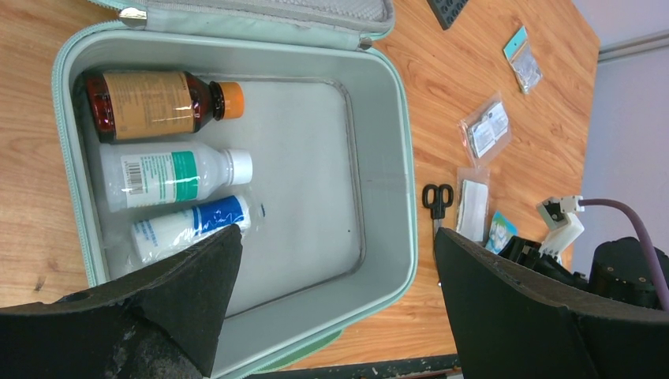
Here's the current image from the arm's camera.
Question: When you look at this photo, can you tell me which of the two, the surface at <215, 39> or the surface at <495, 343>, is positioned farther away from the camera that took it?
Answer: The surface at <215, 39>.

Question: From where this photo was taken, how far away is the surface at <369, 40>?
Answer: 27.9 centimeters.

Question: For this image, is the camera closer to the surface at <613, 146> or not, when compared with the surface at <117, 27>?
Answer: Nope.

